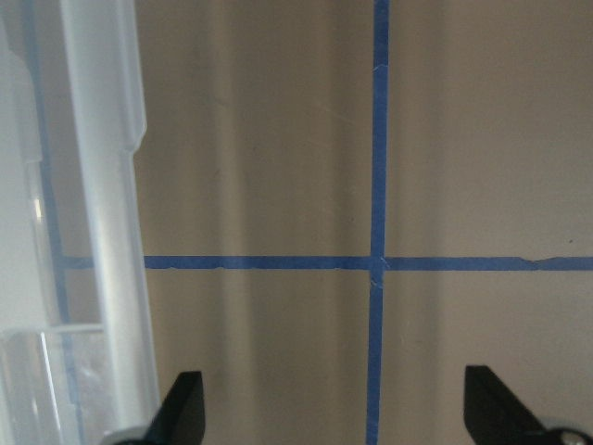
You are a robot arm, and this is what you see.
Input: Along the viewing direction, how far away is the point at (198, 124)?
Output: ~0.296m
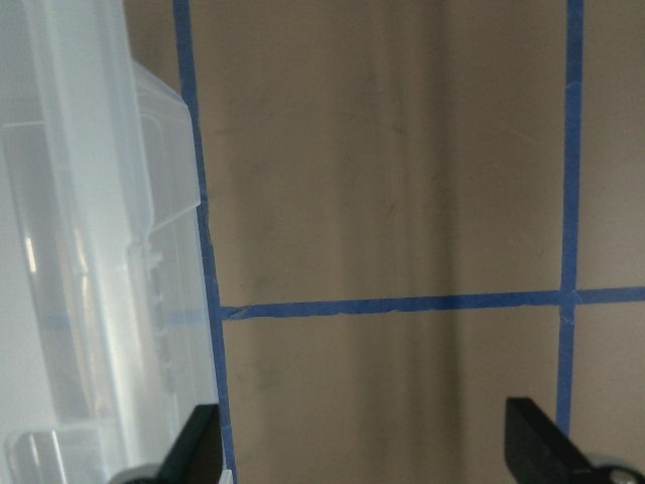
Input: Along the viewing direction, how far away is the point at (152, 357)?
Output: ~0.160m
